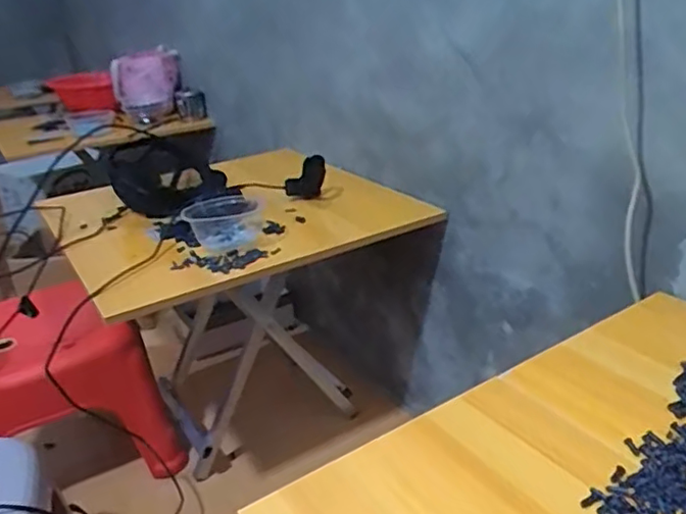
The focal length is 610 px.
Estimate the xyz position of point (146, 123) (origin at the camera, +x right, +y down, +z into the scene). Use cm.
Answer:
(-64.7, -43.8, 200.4)

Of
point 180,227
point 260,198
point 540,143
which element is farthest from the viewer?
point 260,198

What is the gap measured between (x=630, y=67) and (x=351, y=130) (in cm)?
69.8

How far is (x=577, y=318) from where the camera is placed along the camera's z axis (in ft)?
2.836

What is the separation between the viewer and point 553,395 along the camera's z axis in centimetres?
58.6

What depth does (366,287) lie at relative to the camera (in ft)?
5.116

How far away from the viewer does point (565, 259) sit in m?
0.881

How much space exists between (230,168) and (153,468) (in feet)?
2.143

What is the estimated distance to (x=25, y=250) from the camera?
5.997ft

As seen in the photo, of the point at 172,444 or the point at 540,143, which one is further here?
the point at 172,444

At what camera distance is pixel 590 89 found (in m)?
0.775

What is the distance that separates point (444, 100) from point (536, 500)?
2.270 feet

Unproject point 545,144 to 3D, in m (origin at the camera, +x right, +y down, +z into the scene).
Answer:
(0.286, -0.159, 0.859)

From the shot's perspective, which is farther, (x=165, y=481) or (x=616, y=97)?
(x=165, y=481)

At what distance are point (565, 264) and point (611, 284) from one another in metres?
0.087

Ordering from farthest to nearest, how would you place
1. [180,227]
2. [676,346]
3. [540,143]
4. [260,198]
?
[260,198] > [180,227] > [540,143] > [676,346]

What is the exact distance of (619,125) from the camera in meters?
0.750

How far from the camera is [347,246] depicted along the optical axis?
0.979m

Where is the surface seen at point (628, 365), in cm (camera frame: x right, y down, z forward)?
(29.3, 11.2, 62.6)

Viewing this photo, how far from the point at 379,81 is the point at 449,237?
31.0cm

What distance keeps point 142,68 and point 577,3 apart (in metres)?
1.616

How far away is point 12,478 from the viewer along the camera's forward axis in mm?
900
